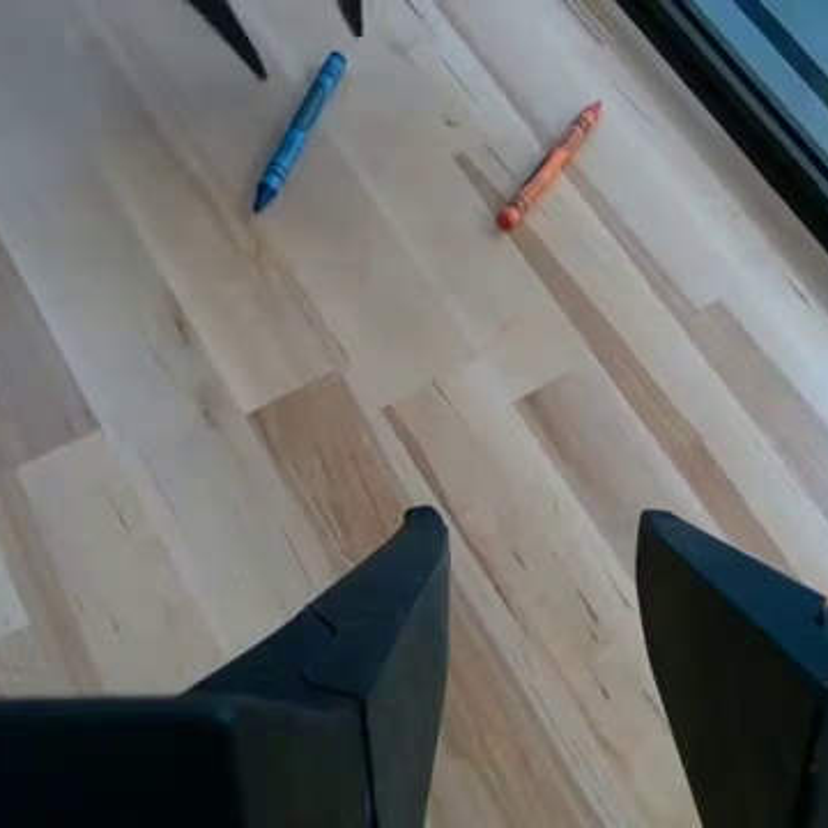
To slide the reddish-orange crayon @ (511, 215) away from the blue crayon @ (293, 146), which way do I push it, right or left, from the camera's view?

Right.

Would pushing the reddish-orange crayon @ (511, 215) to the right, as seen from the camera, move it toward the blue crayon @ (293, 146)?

No.

